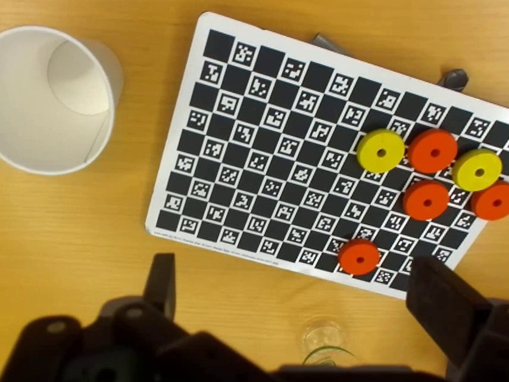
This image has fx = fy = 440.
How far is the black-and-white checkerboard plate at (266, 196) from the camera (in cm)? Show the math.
Physical size ~ 28.4 cm
Edges: (172, 120), (475, 216)
Size in the image = sqrt((475 - 172)**2 + (216 - 120)**2) = 318 px
Depth = focal length * physical size / size in the image = 440 * 28.4 / 318 = 39.3 cm
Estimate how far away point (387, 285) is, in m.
0.435
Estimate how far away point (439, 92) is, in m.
0.342
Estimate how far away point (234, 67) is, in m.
0.337
